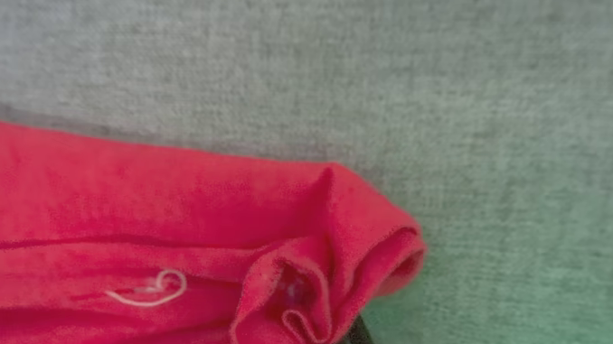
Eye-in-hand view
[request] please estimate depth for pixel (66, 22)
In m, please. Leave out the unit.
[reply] 0.10
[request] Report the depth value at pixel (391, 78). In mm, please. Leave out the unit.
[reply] 87
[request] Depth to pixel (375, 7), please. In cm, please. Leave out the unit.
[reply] 9
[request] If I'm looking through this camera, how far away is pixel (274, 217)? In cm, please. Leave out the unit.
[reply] 8
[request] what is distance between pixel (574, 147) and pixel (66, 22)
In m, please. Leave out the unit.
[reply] 0.11
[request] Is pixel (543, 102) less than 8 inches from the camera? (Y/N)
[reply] Y.
